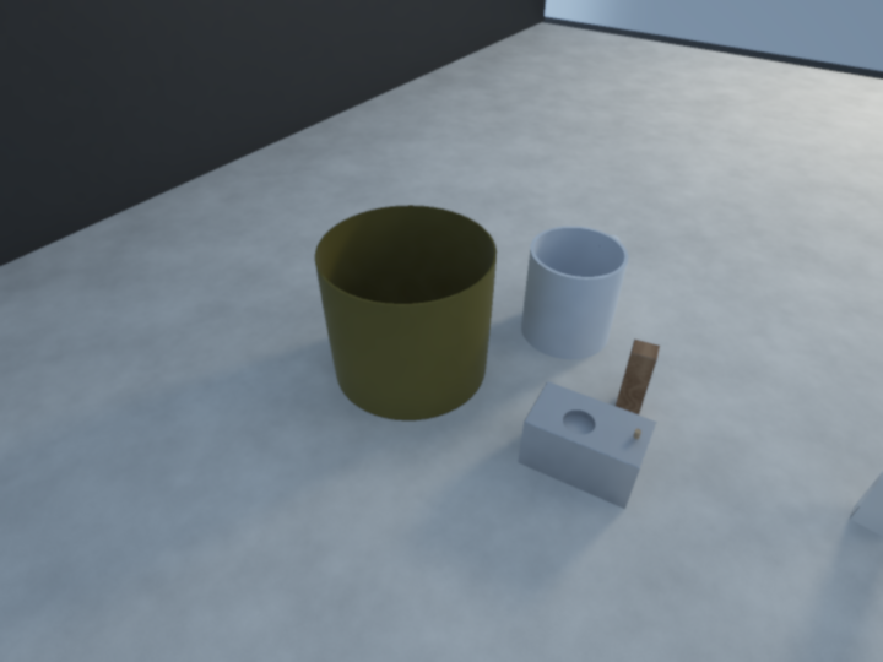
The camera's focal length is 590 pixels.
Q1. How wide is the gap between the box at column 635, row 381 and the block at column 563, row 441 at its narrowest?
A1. 4 cm

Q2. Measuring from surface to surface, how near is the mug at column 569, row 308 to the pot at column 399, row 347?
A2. 4 cm

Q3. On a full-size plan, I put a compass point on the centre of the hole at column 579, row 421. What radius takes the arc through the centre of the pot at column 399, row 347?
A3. 16 cm

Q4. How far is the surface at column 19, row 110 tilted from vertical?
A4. 0 deg

